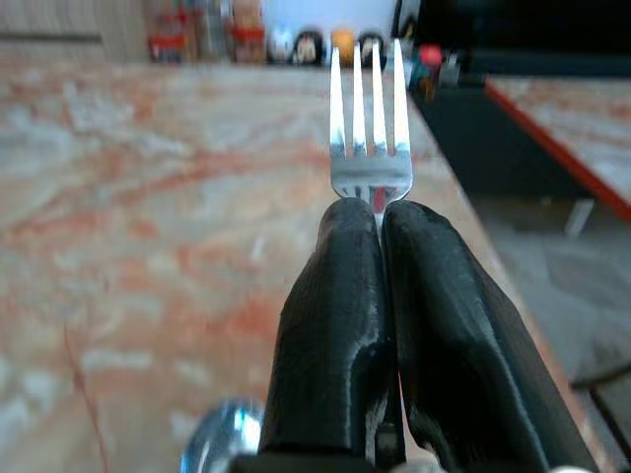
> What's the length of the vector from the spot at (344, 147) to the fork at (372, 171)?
0.5 inches
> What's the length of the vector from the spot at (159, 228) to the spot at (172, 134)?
7.5 inches
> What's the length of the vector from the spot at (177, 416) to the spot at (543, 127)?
20.7 inches
